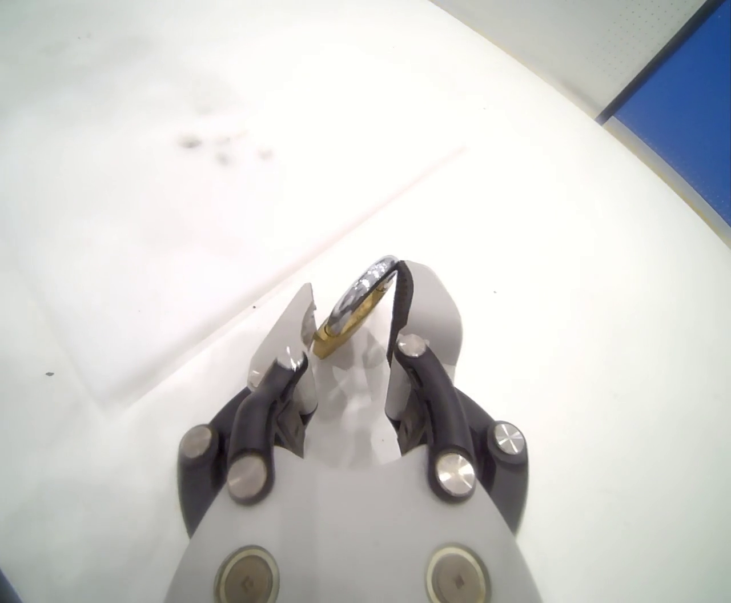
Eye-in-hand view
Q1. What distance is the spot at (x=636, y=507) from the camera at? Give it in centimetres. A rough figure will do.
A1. 14 cm

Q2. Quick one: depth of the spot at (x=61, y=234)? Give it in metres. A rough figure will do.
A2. 0.14 m

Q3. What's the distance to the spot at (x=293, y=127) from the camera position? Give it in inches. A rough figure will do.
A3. 8 in

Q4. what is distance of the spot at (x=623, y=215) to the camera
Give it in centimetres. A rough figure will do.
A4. 25 cm

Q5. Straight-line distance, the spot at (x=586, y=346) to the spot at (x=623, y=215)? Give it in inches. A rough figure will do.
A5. 7 in

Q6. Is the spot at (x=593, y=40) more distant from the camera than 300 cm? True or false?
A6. false

